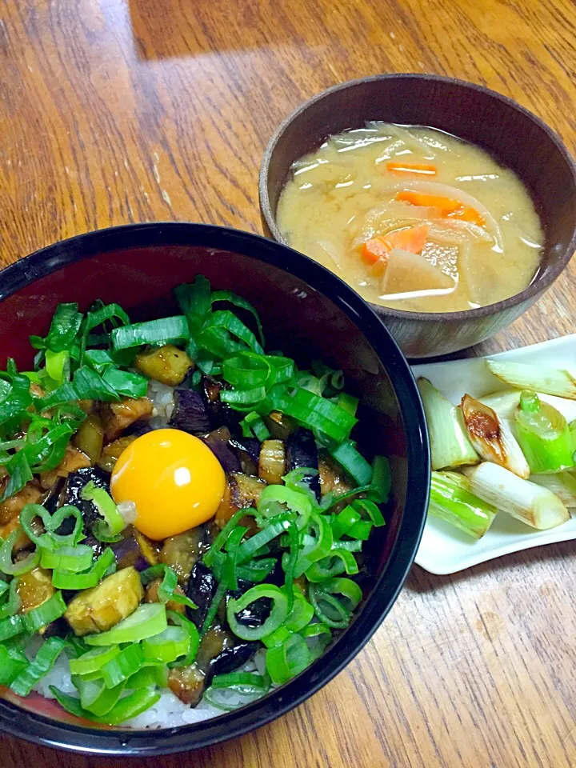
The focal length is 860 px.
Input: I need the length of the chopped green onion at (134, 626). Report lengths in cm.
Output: 2.6 cm
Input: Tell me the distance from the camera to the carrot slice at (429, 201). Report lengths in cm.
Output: 36.4 cm
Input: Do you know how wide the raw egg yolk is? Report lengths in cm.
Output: 3.8 cm
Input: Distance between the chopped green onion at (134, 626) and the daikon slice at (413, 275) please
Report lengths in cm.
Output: 17.0 cm
